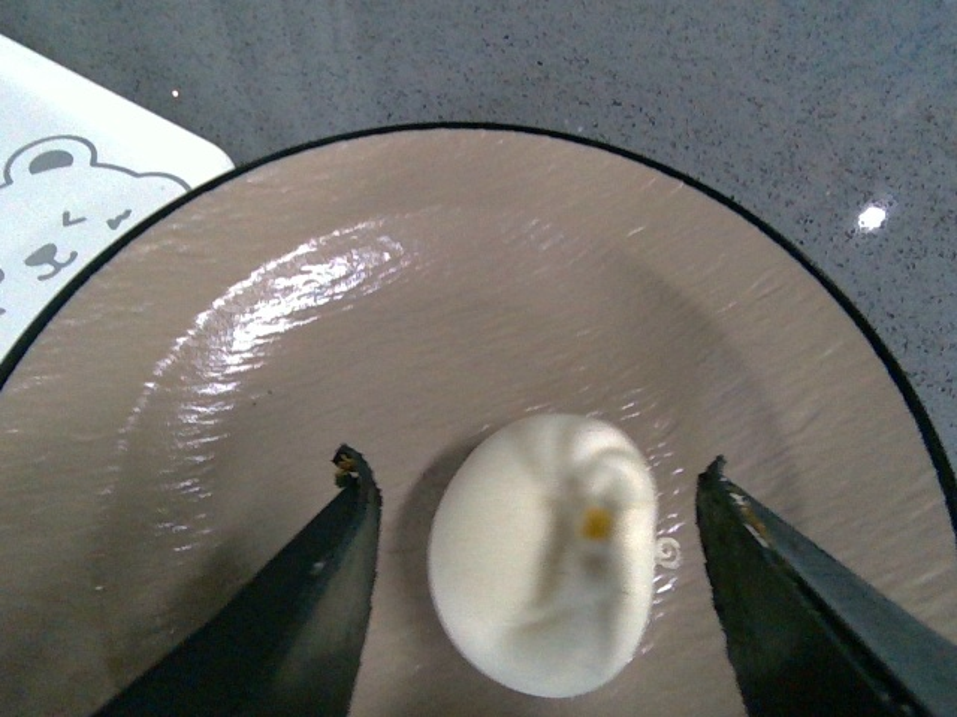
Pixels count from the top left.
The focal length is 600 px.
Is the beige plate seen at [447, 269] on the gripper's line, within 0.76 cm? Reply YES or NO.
NO

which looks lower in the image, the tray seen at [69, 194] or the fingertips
The fingertips

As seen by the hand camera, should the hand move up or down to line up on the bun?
Down

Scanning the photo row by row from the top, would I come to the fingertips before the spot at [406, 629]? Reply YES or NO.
YES

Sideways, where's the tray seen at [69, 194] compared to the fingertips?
17.7 cm left

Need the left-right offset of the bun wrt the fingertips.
0.3 cm right

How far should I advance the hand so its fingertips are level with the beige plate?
9.7 cm

